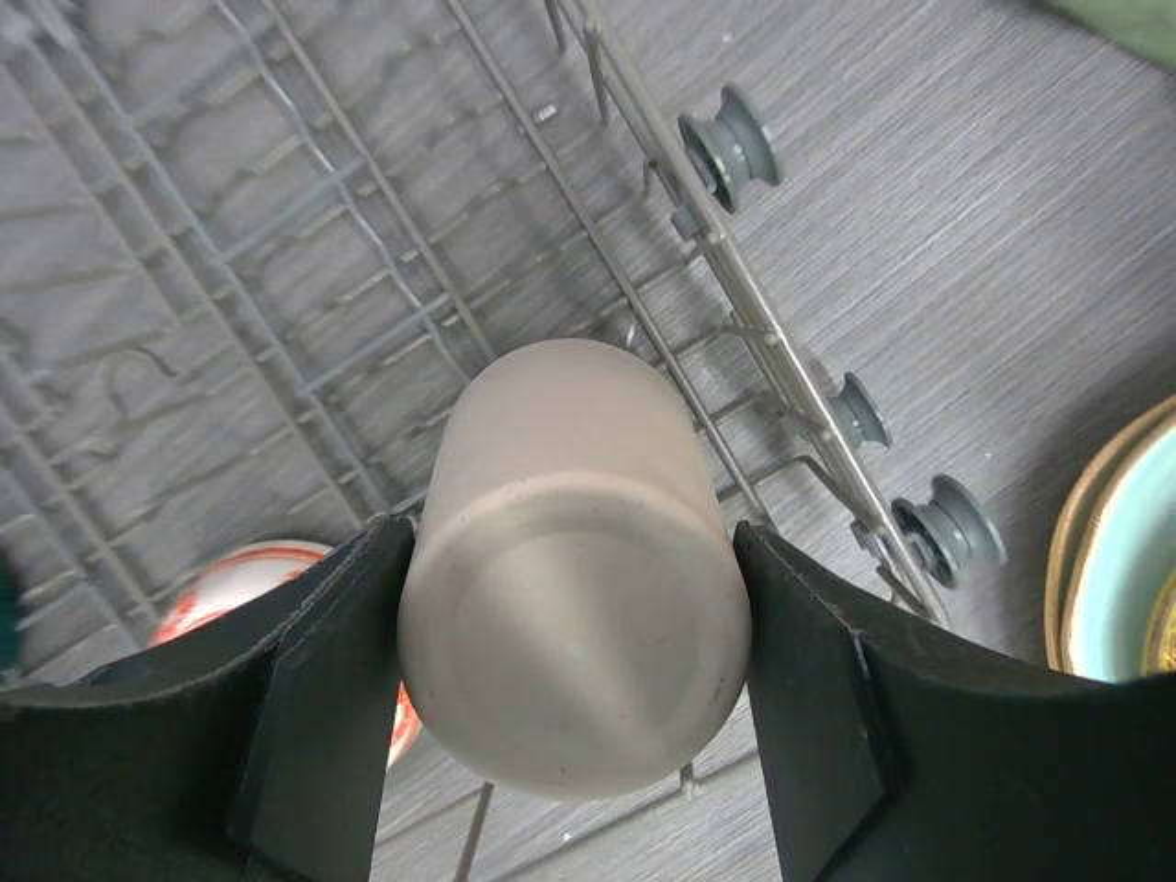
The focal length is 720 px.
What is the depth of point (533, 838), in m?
0.32
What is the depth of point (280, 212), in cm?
27.5
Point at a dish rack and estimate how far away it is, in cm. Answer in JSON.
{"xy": [250, 316], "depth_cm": 28.3}
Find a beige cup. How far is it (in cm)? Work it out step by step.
Pixel: (577, 623)
Endpoints: (419, 531), (748, 613)
Span in pixels = √((748 - 419)² + (613 - 531)²) = 339 px
Actual span ≈ 5.5 cm
Distance = focal length · actual span / span in pixels = 720 · 5.5 / 339 = 11.7 cm
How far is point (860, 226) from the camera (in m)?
0.27
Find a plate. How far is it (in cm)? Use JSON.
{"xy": [1125, 565], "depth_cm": 25.3}
